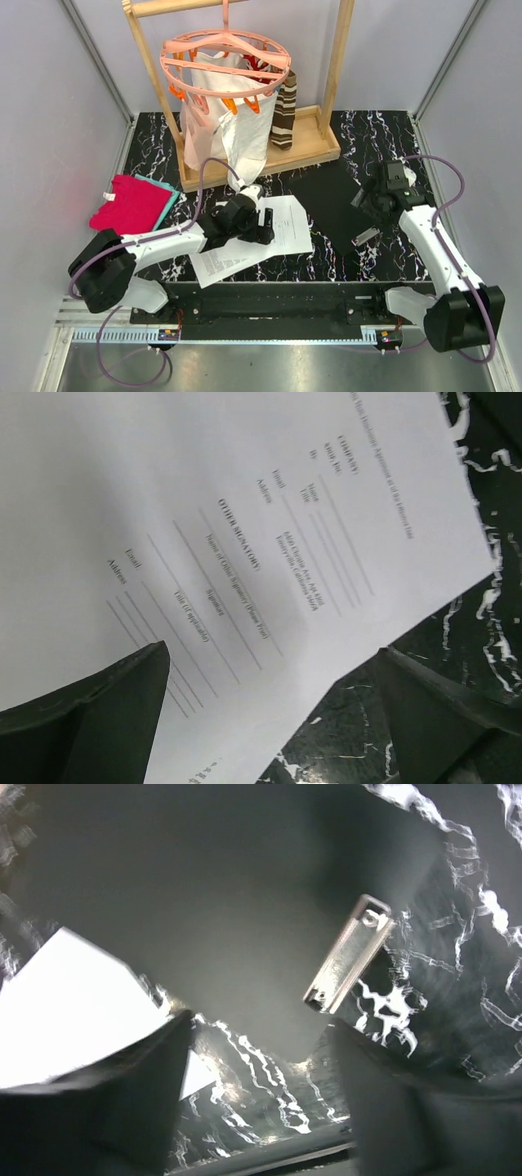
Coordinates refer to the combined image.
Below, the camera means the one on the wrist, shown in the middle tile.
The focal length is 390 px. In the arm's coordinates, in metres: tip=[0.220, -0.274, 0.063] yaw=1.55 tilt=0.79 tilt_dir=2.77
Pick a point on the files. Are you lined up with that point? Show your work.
Files: at (208, 493)
Going straight down, the gripper lands at: (241, 632)
Error right in the image ≈ -0.016 m
Error up in the image ≈ 0.067 m
Image right, in the arm's axes = (cos(yaw), sin(yaw)) = (cos(1.55), sin(1.55)) = (0.021, 1.000)
Image up, in the arm's axes = (-sin(yaw), cos(yaw)) = (-1.000, 0.021)
Move = error right × image right + error up × image up = -0.016 × (0.021, 1.000) + 0.067 × (-1.000, 0.021) = (-0.067, -0.015) m
Target = tip + move = (0.220, -0.274) + (-0.067, -0.015) = (0.153, -0.289) m
Length of the move = √((-0.067)² + (-0.015)²) = 0.069 m
Lined up (within 0.02 m)? 0.069 ≥ 0.02, so no
